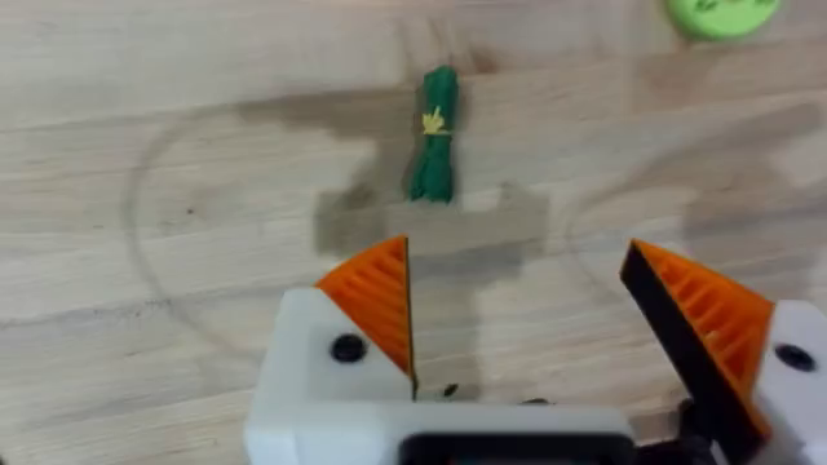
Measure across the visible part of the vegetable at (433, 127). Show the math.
Actual span ~ 9.8 cm
Edges: (430, 201), (437, 67)
Apparent span = sqrt((437 - 430)**2 + (201 - 67)**2) = 134 px
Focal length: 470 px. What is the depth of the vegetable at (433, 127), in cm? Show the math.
Depth = focal length * actual span / apparent span = 470 * 9.8 / 134 = 34.4 cm
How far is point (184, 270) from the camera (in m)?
0.367
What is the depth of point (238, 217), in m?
0.365
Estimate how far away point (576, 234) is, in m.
0.401
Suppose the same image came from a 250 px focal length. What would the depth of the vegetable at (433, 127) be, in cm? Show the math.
Depth = focal length * actual span / apparent span = 250 * 9.8 / 134 = 18.3 cm
